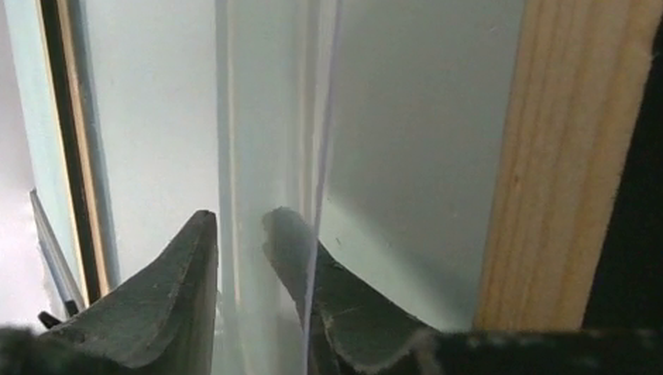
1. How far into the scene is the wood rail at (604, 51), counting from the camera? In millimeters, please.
about 64mm
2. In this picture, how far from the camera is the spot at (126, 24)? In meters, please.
about 0.249m
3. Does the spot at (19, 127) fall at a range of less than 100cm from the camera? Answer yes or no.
yes
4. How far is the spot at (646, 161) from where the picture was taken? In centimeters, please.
about 6.8cm
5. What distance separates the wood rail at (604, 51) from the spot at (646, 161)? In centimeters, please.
about 1.3cm
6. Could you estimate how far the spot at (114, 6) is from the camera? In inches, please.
about 10.2in
